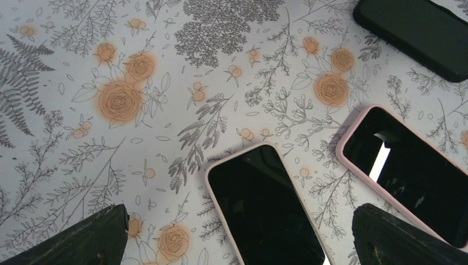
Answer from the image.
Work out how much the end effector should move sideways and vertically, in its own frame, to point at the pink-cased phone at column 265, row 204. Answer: 2.4 cm to the right and 7.9 cm down
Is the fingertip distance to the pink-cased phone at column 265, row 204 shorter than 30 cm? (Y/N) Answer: Y
